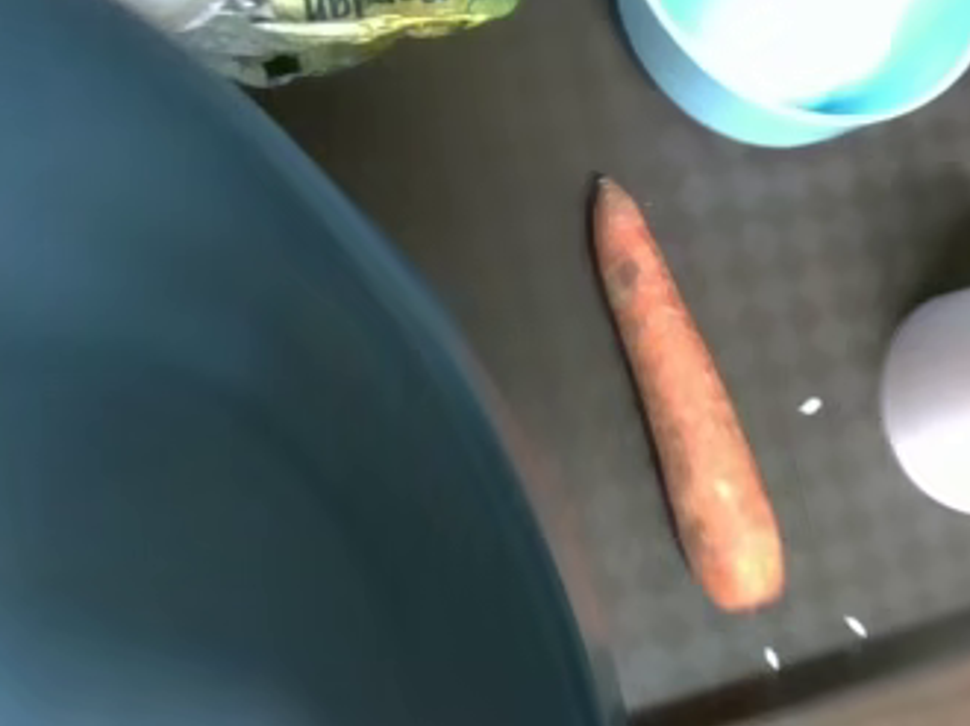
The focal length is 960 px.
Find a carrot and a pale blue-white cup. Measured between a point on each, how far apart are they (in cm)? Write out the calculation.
Carrot: at (721, 518), depth ≈ 28.1 cm
Pale blue-white cup: at (703, 86), depth ≈ 27.6 cm
Gap in the image plane ≈ 12.5 cm
Depth gap = 28.1 - 27.6 = 0.5 cm
Straight-line distance = √(gap in the image plane² + depth gap²) = √(12.5² + 0.5²) = 12.5 cm
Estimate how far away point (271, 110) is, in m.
0.274
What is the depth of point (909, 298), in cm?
32.5
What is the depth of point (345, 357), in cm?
10.9
